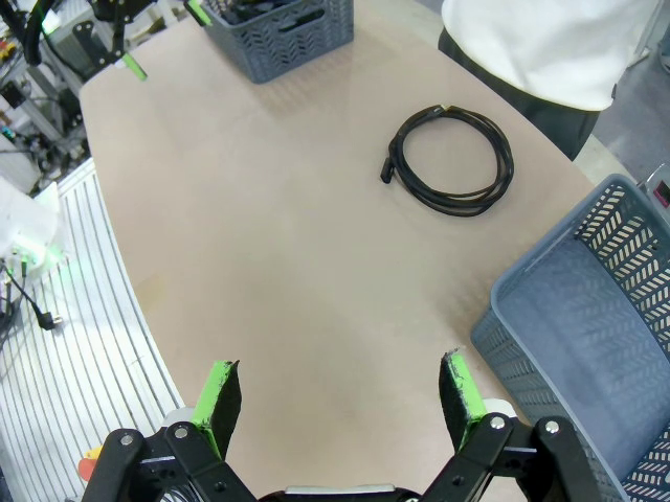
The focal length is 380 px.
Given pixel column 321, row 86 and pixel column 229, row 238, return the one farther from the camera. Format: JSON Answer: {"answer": "pixel column 321, row 86"}
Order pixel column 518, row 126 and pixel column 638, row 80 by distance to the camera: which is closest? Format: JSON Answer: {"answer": "pixel column 518, row 126"}
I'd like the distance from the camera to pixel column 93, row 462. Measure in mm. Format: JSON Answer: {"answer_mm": 419}
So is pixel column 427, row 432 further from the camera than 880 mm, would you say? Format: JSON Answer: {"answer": false}
